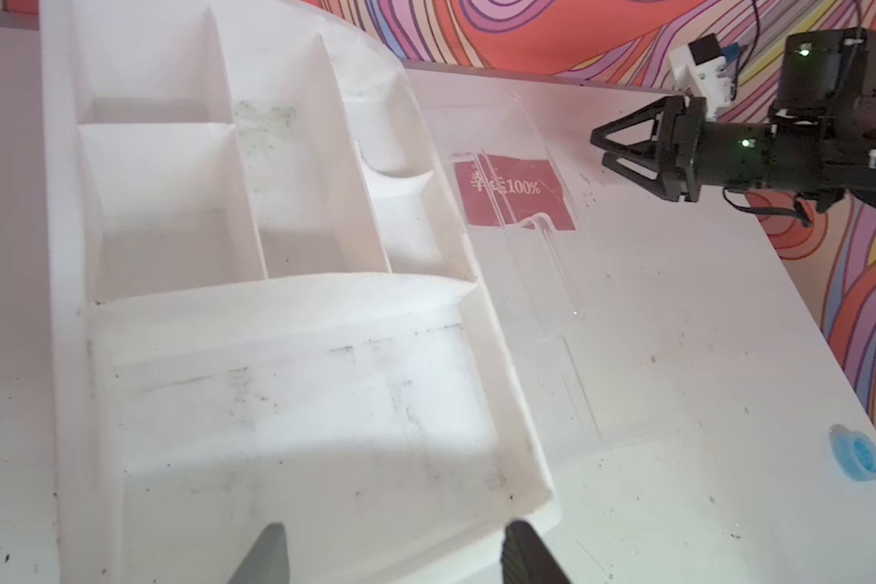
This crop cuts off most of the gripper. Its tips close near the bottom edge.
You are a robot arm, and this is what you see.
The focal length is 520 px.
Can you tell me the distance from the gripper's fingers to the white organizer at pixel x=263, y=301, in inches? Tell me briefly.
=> Around 4.3 inches to the white organizer at pixel x=263, y=301.
